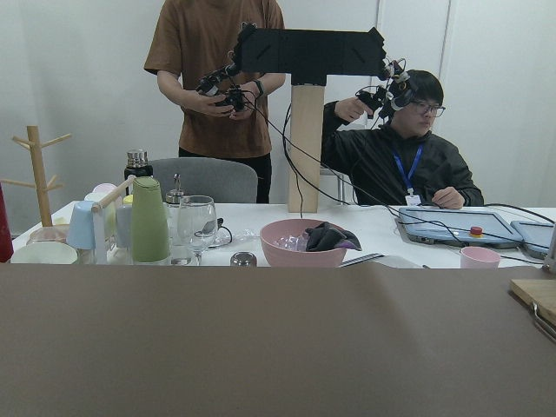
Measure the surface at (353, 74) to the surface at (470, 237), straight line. 56.8 cm
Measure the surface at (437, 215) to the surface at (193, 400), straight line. 100.2 cm
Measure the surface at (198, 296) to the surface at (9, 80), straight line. 244.3 cm
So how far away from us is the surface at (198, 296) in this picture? 60.5 cm
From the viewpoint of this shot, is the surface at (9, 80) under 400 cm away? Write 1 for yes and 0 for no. 1
